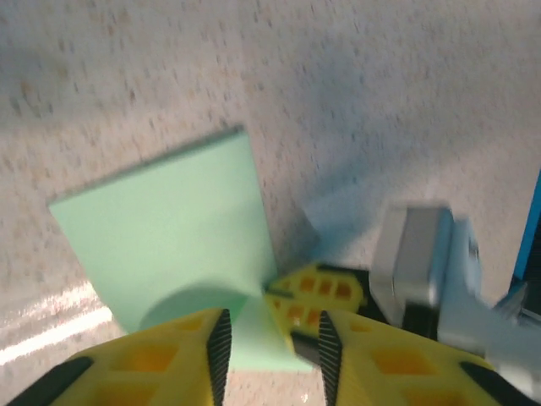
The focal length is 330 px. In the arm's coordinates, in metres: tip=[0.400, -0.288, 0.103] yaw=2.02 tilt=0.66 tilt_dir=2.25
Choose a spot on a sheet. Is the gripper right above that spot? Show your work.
Sheet: at (170, 237)
Going straight down, the gripper lands at: (165, 224)
Gap right in the image: about 0.002 m
Gap up in the image: about -0.008 m
Image right, in the arm's axes = (cos(yaw), sin(yaw)) = (cos(2.02), sin(2.02)) = (-0.434, 0.901)
Image up, in the arm's axes = (-sin(yaw), cos(yaw)) = (-0.901, -0.434)
Move = gap right * image right + gap up * image up = 0.002 * (-0.434, 0.901) + (-0.008) * (-0.901, -0.434) = (0.006, 0.005) m
Goal = tip + move = (0.400, -0.288) + (0.006, 0.005) = (0.406, -0.283) m
Length of the move = sqrt(0.006^2 + 0.005^2) = 0.008 m
Lined up (within 0.02 m)? 0.008 < 0.02, so yes
